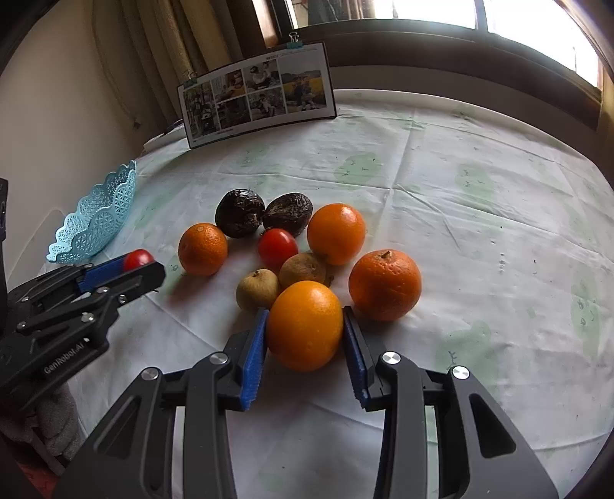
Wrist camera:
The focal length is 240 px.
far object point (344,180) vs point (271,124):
Point (271,124)
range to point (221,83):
32.7 cm
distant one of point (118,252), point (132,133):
Point (132,133)
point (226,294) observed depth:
15.7 cm
